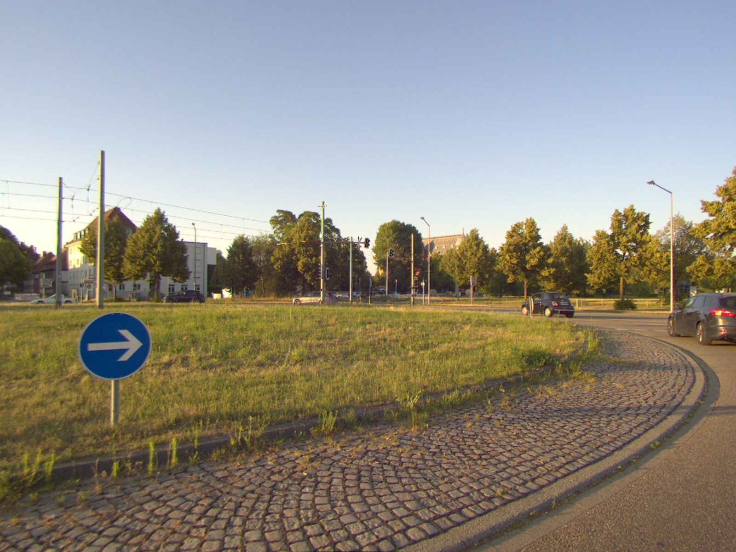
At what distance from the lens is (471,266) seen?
62286mm

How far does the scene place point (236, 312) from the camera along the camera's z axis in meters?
15.7

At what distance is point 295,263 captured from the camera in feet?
200

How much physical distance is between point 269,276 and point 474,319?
63165 millimetres

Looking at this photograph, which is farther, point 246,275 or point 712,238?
point 246,275

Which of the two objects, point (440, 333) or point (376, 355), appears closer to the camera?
point (376, 355)

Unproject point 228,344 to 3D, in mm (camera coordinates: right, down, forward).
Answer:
(-2681, 1261, 8591)

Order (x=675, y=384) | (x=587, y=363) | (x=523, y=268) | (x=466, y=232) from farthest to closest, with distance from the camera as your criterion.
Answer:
(x=466, y=232) > (x=523, y=268) > (x=587, y=363) > (x=675, y=384)

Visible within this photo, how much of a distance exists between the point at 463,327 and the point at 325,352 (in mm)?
5853

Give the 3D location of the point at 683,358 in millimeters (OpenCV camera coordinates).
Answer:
(6411, 1610, 9421)

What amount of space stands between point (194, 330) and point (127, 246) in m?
57.0

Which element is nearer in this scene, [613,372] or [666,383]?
[666,383]

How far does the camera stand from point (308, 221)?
62772 mm

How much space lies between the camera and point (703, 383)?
715cm

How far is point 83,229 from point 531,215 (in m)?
60.9

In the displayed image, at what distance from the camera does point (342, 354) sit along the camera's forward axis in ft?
26.3

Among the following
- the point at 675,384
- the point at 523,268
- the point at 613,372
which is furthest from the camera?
the point at 523,268

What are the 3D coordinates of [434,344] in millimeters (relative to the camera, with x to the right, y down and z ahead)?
(1334, 1313, 9100)

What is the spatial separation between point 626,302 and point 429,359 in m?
41.5

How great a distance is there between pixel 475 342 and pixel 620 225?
3941 cm

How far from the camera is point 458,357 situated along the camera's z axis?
309 inches

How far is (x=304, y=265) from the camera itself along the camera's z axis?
6031 cm

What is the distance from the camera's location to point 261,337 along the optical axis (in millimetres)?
9267
